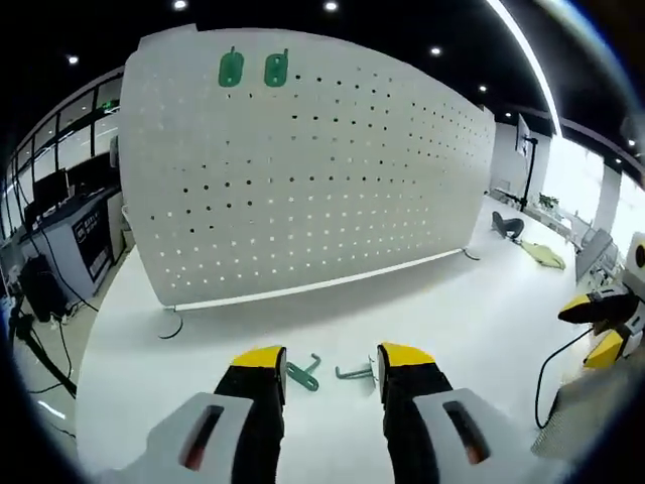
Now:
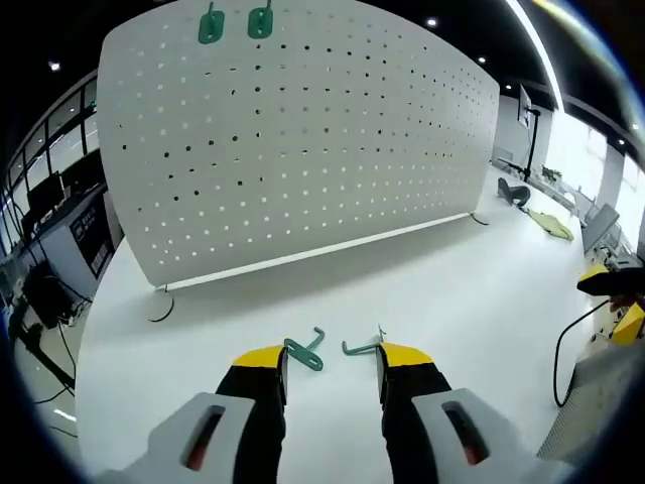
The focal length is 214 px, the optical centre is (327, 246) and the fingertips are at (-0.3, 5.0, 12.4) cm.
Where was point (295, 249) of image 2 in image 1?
[297, 283]
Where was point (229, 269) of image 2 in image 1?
[235, 297]
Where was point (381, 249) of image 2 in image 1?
[375, 285]
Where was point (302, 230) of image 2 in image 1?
[304, 266]
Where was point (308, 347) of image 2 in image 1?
[306, 370]
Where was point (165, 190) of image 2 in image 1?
[183, 221]
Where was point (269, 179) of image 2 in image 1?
[277, 221]
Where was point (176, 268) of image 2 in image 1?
[187, 292]
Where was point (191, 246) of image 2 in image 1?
[203, 274]
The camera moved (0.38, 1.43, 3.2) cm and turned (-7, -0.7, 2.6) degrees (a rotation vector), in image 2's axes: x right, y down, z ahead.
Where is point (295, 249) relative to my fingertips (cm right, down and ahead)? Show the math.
Match in image 1: (297, 283)
Lens distortion: small
With the camera's turn undone = (297, 283) rotated by (7, 0.7, -2.6) degrees = (301, 258)
Shift in y = 258 - 249 = 9 px, too small to triangulate
Depth ≈ 30.1 cm
Right of the camera = (x - centre x) · depth / focal length = (295 - 327) · 30.1 / 214 = -4.5 cm
Down from the camera = (y - centre y) · depth / focal length = (249 - 246) · 30.1 / 214 = 0.4 cm
From the fingertips = (right, down, depth) - fingertips = (-4.5, 0.4, 30.1) - (-0.3, 5.0, 12.4) = (-4.2, -4.6, 17.7) cm
Between the fingers? no
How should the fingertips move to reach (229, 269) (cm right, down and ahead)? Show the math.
Match in image 1: (235, 297)
Lens distortion: small
With the camera's turn undone = (235, 297) rotated by (7, 0.7, -2.6) degrees = (242, 274)
Shift in x = 242 - 229 = 13 px
Pixels from centre = 242 - 327 = -85 px
Depth = (focal length · move right - pixels from centre · move ahead) / shift = (214 · 0.38 - (-85) · 3.2) / 13 = (81.32 - (-272)) / 13 = 353.32 / 13 = 27.2 cm
Right of the camera ≈ -13.7 cm
Down from the camera ≈ 3.2 cm
From the fingertips = (right, down, depth) - fingertips = (-13.7, 3.2, 27.2) - (-0.3, 5.0, 12.4) = (-13.4, -1.8, 14.8) cm
Between the fingers? no
